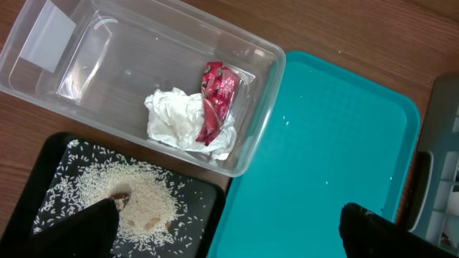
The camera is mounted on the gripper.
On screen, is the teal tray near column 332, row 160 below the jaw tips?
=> No.
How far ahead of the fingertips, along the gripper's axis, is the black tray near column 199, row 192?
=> Roughly 22.8 centimeters ahead of the tips.
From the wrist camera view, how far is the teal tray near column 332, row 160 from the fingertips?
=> I estimate 37.3 centimeters.
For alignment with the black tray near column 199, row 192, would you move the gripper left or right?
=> Confirmed: left.
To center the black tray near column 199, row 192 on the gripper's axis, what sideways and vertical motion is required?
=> The gripper should go 5.0 centimeters left and 18.9 centimeters down.
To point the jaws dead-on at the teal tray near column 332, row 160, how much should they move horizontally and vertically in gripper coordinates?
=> The sideways and vertical offset from the gripper's axis to the teal tray near column 332, row 160 is 18.4 centimeters right and 16.2 centimeters down.
